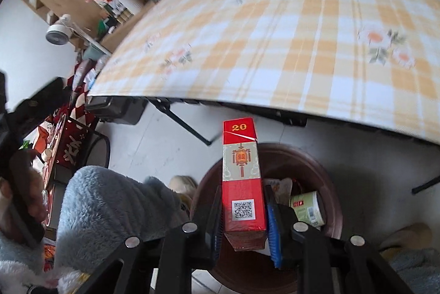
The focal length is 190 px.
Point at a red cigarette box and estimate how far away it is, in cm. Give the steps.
Position in the image: (242, 182)
Edges: (222, 185), (262, 183)
Size in pixels = sqrt((262 - 222)**2 + (185 - 183)**2) = 40 px
Real size ~ 2.4 cm
Distance = focal length * real size / size in pixels = 190 * 2.4 / 40 = 11.4 cm
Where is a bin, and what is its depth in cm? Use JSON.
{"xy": [331, 194], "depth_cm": 25.2}
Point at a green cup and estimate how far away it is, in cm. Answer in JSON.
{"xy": [305, 208], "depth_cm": 32.2}
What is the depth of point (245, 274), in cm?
29.1
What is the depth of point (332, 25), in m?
0.166
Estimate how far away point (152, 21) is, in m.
0.443
